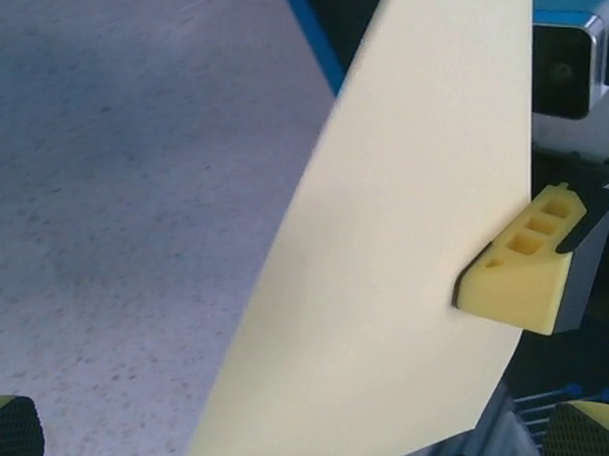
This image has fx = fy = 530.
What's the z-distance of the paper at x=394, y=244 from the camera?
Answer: I'd estimate 5.8in.
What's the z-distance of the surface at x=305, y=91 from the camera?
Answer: I'd estimate 26.9in.
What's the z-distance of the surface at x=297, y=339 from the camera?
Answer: I'd estimate 5.4in.
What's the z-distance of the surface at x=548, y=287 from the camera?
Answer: I'd estimate 7.5in.
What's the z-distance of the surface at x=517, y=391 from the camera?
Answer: I'd estimate 31.0in.
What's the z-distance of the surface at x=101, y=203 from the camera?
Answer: I'd estimate 14.7in.
